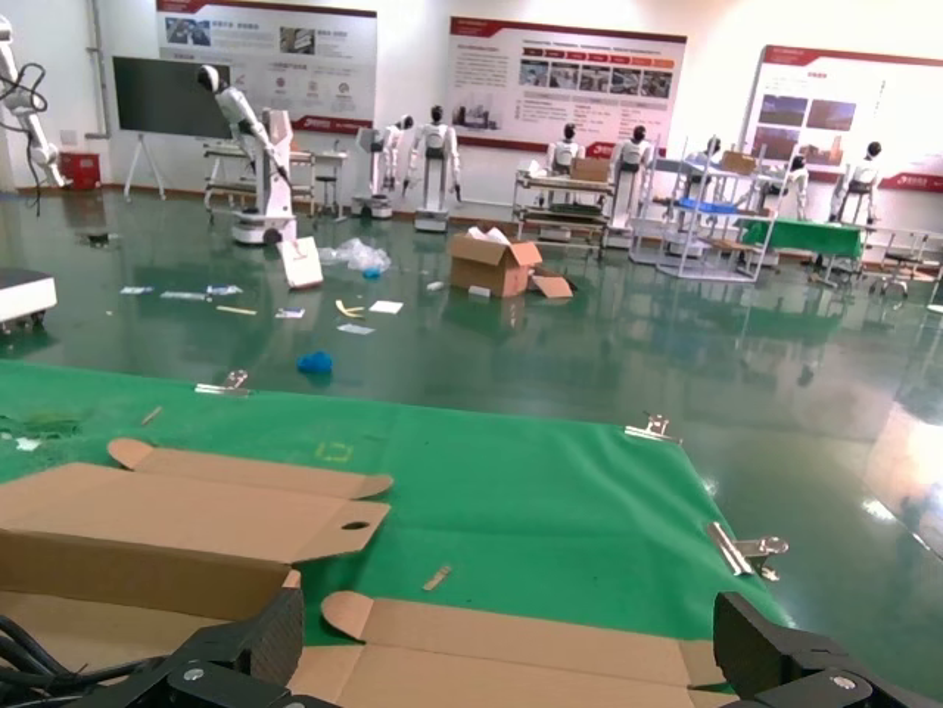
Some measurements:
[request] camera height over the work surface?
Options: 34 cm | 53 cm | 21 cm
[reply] 34 cm
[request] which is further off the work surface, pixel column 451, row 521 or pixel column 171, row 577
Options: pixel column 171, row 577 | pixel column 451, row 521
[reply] pixel column 171, row 577
